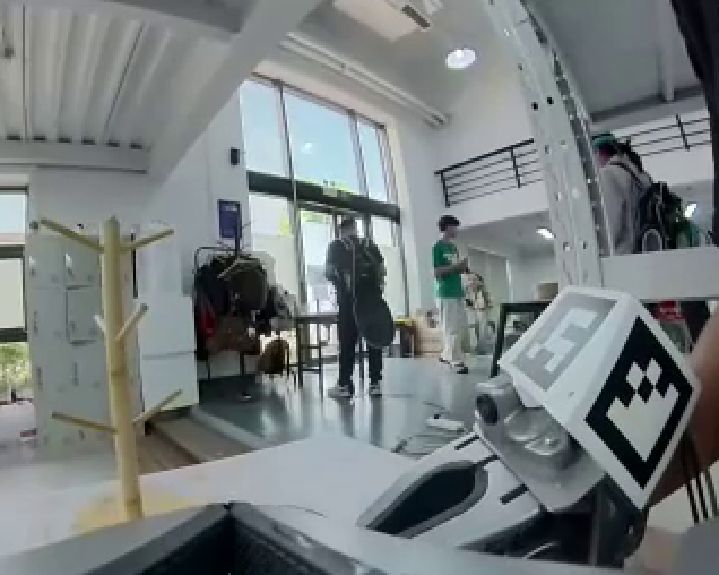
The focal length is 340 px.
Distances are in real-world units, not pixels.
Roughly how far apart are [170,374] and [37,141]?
2.59m

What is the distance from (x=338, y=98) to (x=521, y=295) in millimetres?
5988

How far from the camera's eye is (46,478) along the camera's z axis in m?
1.39

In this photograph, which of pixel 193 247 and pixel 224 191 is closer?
pixel 193 247

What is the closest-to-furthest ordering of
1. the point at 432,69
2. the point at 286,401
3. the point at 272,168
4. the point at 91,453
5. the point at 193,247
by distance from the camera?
1. the point at 91,453
2. the point at 286,401
3. the point at 193,247
4. the point at 272,168
5. the point at 432,69

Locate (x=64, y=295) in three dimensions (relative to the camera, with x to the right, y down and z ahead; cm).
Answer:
(-221.0, -0.8, 196.2)

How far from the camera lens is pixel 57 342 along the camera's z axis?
1.87 metres

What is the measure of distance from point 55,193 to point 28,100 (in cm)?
94.2

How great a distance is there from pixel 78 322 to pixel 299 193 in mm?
3666

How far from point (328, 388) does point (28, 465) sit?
278.5 centimetres

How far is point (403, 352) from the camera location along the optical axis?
6.12 m

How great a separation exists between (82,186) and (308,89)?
410.5 centimetres

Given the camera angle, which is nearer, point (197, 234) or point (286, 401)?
point (286, 401)

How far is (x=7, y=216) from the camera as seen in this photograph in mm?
2119

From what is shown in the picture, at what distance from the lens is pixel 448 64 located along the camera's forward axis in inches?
237.27

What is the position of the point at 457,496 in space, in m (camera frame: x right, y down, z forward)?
(0.064, 0.115, 0.184)

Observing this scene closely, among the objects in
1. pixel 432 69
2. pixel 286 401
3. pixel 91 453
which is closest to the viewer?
pixel 91 453

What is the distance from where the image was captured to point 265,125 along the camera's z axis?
474.3cm

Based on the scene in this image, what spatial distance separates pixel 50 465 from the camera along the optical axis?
1584 millimetres

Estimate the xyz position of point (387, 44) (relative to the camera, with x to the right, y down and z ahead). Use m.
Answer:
(0.734, -4.043, 5.514)

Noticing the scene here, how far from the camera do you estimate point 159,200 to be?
3.12 metres

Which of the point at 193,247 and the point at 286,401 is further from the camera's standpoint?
the point at 193,247

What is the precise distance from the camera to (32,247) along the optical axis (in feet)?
5.96
